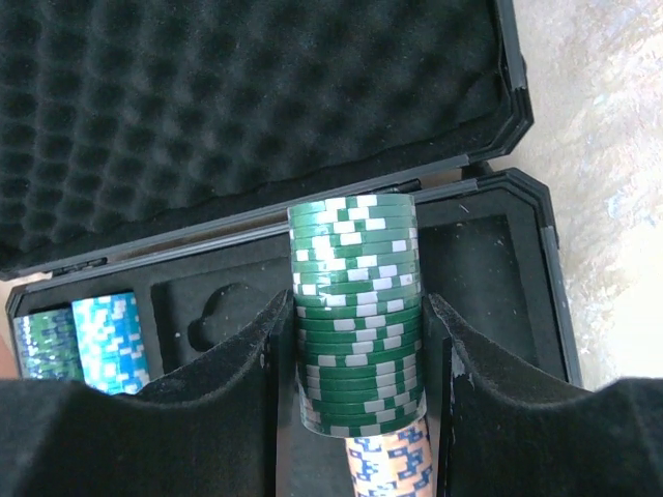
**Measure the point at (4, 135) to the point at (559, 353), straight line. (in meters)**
I'd say 0.291 m.

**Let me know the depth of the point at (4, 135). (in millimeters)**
Roughly 247 mm from the viewpoint.

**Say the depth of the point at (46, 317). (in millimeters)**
Approximately 277 mm.

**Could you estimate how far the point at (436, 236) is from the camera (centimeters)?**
That's 21.3 cm.

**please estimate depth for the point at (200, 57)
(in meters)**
About 0.199 m from the camera.

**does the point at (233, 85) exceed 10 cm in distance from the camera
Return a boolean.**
true

